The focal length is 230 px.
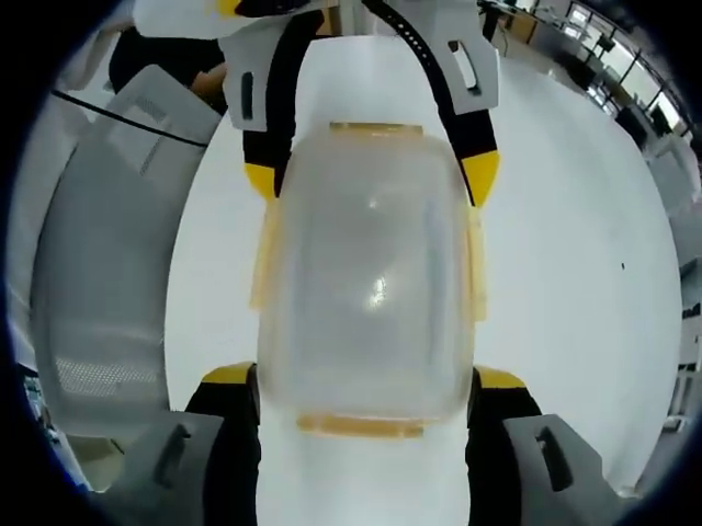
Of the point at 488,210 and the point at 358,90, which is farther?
the point at 358,90

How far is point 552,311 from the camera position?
0.542ft

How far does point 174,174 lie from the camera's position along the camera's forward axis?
0.735 ft

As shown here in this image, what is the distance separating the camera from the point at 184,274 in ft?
0.623

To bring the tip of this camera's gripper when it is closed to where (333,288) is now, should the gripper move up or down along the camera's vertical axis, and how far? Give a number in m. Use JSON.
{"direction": "up", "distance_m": 0.038}

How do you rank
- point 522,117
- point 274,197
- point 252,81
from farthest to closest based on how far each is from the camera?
point 522,117 → point 274,197 → point 252,81

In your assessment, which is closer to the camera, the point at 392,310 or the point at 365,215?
the point at 392,310

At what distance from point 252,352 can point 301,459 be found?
106 millimetres

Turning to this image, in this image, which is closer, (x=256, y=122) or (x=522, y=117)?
(x=256, y=122)

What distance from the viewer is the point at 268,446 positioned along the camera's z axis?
149 millimetres

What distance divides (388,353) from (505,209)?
173 mm

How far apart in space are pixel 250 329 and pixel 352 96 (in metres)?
0.285

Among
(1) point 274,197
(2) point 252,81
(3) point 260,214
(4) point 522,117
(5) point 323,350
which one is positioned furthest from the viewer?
(4) point 522,117

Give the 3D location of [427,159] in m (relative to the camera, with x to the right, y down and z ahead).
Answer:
(0.065, -0.105, 0.201)

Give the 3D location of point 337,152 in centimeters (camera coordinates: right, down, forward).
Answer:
(-2.2, -11.2, 20.6)

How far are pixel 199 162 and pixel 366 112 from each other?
237 mm

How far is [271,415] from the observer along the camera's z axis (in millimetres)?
160

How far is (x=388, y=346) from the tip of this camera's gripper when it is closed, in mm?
48

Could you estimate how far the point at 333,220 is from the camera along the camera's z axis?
0.202 meters

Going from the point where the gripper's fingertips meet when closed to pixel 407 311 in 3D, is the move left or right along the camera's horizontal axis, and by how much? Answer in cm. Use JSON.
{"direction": "right", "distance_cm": 2.7}

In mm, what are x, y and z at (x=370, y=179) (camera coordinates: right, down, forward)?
(10, -83, 206)

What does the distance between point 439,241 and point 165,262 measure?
0.317m

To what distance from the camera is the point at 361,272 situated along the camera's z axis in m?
0.193

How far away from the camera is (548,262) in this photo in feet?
0.580

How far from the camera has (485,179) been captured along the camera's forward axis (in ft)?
0.331

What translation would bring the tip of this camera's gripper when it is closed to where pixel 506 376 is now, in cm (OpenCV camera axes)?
(6.6, 0.2, -3.2)

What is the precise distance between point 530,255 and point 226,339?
0.950ft
